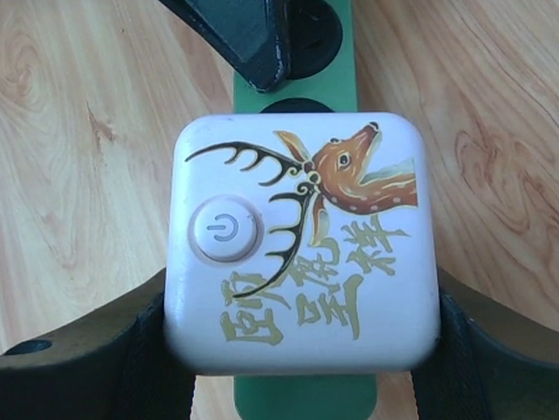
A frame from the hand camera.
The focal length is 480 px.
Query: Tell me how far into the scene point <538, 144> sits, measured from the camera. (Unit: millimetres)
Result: About 179 millimetres
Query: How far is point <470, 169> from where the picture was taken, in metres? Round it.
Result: About 0.19 metres
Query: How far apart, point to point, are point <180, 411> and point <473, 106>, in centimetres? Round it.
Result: About 15 centimetres
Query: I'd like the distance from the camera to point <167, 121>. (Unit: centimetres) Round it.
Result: About 24 centimetres
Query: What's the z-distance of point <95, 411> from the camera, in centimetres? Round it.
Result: About 7 centimetres
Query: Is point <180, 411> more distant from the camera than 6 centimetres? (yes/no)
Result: Yes
